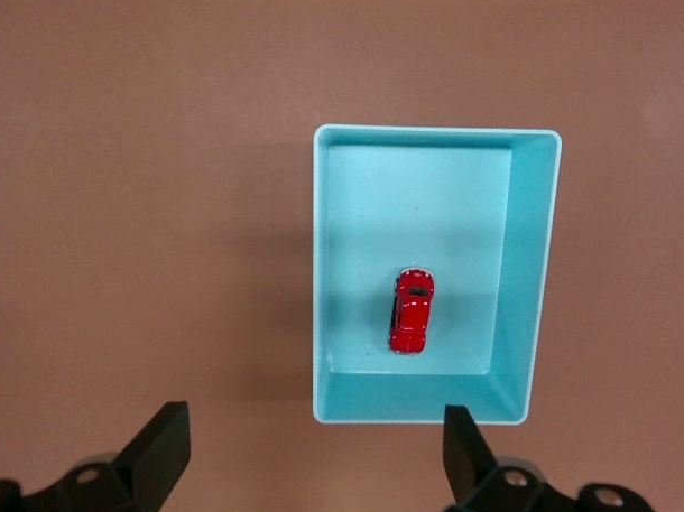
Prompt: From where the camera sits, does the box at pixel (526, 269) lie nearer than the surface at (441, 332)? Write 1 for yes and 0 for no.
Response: 1

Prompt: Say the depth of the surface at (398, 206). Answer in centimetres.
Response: 52.7 cm from the camera.

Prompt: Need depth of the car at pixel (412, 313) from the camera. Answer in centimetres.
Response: Close to 49.8 cm.

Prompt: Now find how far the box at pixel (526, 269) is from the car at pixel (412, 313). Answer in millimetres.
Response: It comes to 135 mm.

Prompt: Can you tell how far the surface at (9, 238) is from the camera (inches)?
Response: Looks like 21.2 in.

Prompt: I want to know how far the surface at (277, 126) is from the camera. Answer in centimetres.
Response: About 50.8 cm from the camera.

